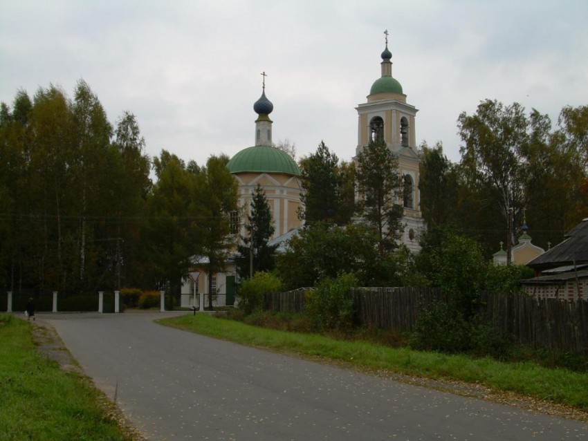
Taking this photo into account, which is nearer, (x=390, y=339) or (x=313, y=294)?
(x=390, y=339)

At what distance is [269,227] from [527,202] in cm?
1735

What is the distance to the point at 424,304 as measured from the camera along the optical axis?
18.4m

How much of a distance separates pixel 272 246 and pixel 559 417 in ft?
125

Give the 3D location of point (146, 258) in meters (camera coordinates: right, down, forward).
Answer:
(-11.10, 2.83, 53.75)

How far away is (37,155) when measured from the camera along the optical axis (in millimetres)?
44625

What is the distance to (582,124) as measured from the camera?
4478cm

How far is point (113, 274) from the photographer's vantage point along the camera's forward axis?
5038 centimetres

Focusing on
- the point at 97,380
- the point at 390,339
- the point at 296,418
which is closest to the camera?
the point at 296,418

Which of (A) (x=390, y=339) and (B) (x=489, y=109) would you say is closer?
(A) (x=390, y=339)

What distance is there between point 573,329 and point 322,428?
23.6ft

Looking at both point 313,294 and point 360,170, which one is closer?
point 313,294

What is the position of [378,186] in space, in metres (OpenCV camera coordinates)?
(5.34, -2.18, 45.44)

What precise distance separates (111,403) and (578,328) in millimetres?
8733

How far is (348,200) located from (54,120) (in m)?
23.2

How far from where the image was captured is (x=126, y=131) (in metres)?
51.2

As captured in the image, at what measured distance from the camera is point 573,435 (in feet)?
27.5

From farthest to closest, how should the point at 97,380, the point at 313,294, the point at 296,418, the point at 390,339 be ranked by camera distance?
the point at 313,294
the point at 390,339
the point at 97,380
the point at 296,418

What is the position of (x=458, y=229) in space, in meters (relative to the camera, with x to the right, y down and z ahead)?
(8.04, 0.42, 34.84)

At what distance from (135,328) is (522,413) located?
68.4 feet

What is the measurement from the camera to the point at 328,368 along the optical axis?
48.9 feet

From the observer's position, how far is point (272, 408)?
10047 millimetres

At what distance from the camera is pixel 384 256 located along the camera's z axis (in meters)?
29.3
